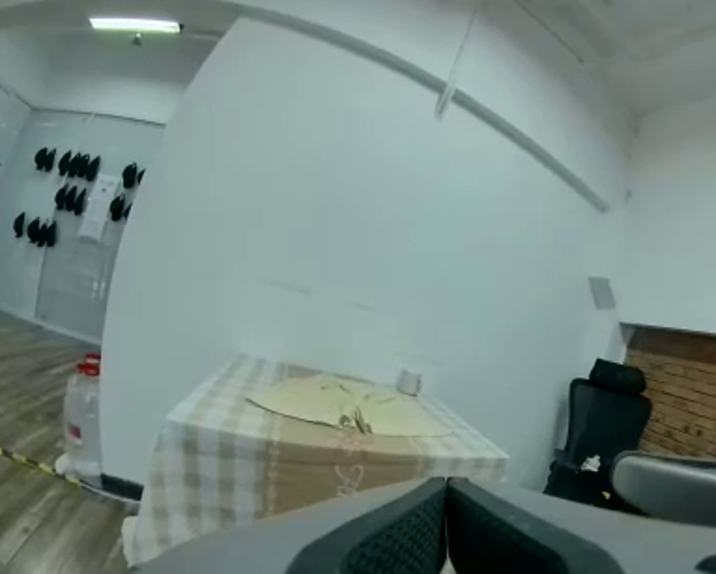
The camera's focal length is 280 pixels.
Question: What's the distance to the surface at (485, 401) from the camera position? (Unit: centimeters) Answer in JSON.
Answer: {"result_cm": 121}

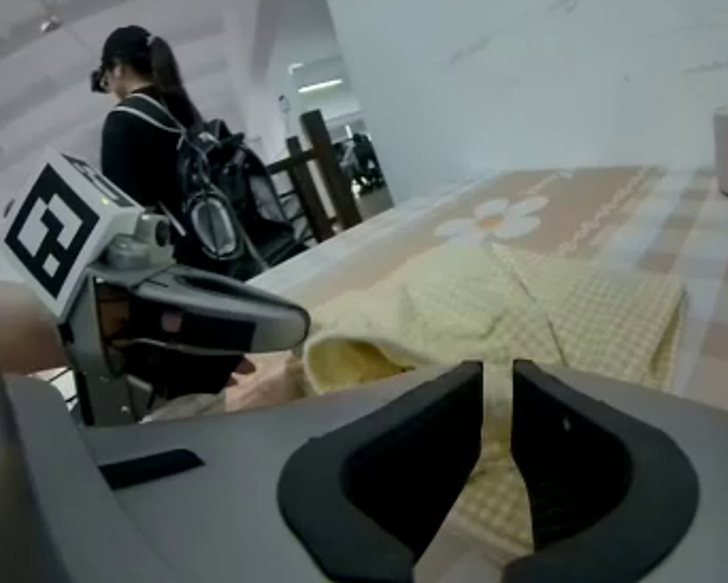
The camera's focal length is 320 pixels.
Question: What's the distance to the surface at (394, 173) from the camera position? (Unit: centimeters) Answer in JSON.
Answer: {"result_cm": 115}

